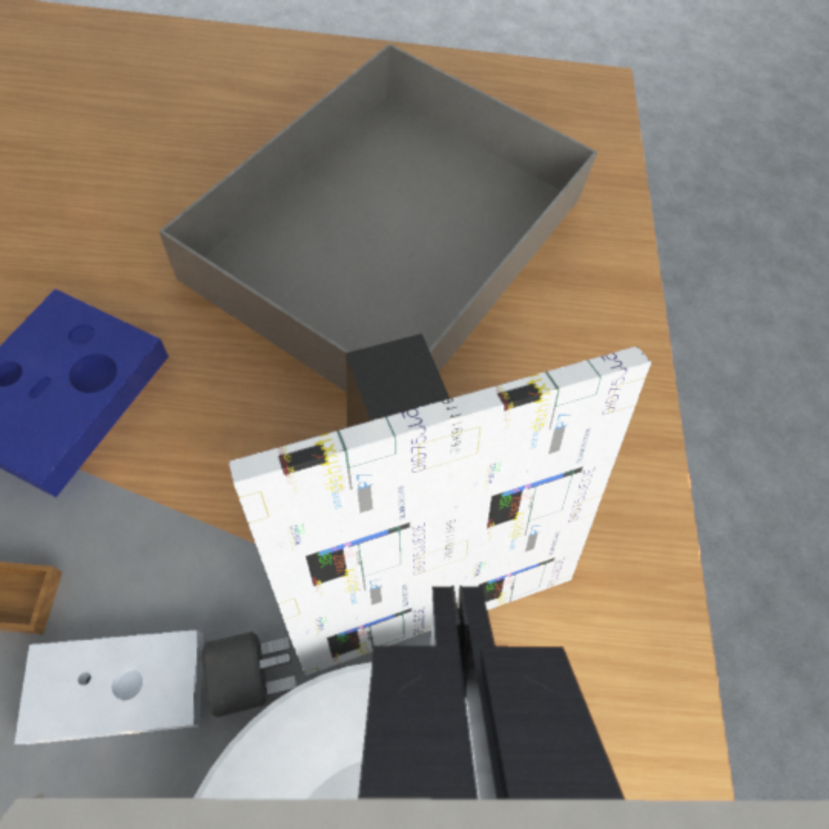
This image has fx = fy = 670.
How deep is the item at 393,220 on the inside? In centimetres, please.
approx. 5 centimetres
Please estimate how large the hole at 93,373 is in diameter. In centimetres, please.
approx. 3 centimetres
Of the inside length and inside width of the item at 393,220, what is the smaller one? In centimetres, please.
approx. 21 centimetres
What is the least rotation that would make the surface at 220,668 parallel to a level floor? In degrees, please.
approx. 0 degrees
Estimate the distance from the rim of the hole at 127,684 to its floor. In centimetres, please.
approx. 1 centimetre
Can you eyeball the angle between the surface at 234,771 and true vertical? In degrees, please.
approx. 32 degrees
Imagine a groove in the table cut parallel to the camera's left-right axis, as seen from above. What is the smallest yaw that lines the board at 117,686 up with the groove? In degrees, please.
approx. 6 degrees
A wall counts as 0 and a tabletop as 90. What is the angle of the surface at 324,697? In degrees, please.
approx. 33 degrees
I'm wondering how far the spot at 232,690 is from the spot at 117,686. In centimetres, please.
approx. 7 centimetres
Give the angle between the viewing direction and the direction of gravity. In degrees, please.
approx. 28 degrees
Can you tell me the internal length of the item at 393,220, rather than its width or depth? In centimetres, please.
approx. 27 centimetres
